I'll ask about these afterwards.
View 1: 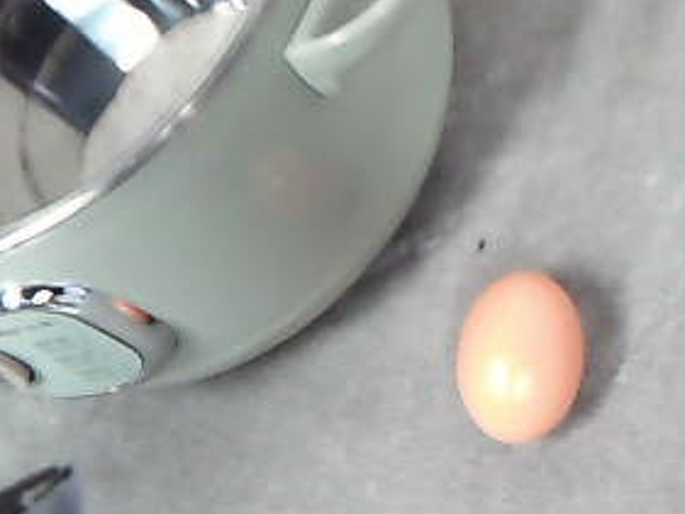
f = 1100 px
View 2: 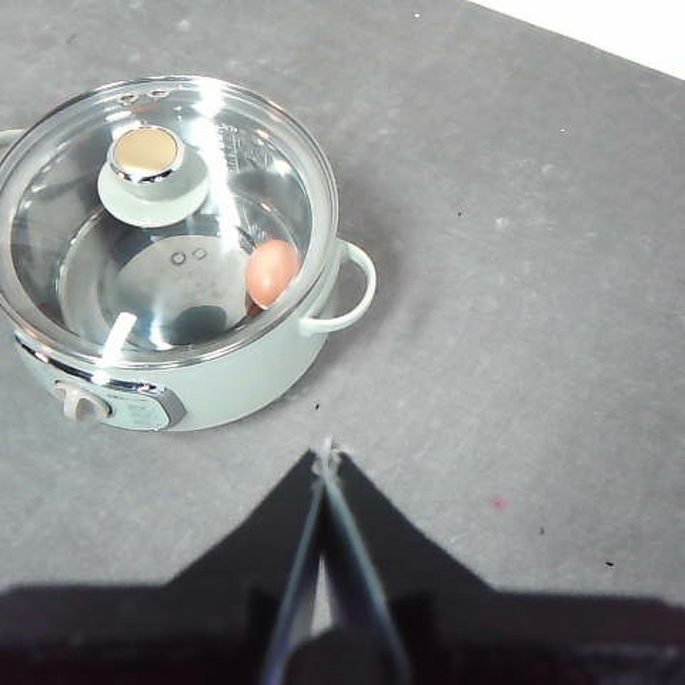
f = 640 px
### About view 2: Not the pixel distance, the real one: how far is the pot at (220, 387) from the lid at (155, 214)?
117 millimeters.

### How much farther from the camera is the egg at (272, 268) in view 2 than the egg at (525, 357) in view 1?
119 millimeters.

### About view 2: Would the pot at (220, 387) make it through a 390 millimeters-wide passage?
Yes.

